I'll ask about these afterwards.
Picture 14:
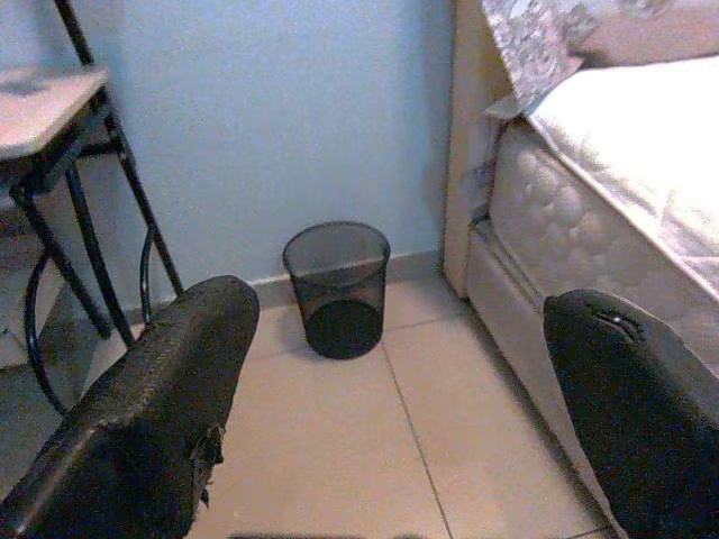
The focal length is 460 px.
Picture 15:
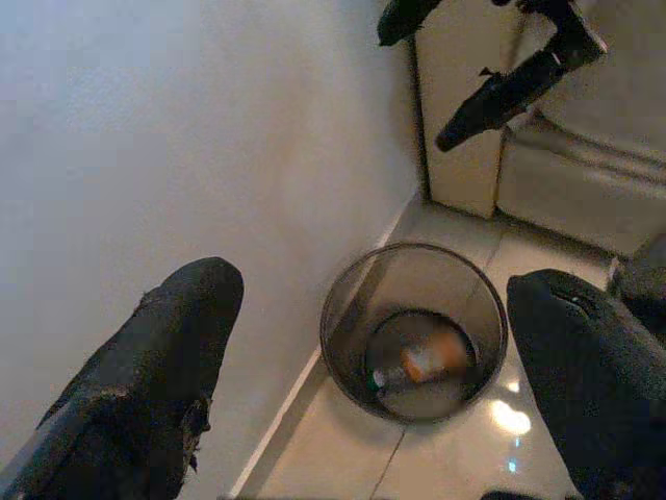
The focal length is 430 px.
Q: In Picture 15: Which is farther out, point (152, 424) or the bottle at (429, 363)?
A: The bottle at (429, 363).
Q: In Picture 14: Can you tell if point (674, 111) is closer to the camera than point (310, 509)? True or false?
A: True.
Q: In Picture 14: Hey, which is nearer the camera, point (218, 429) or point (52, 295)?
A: Point (218, 429).
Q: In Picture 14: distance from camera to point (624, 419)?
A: 2.9 inches.
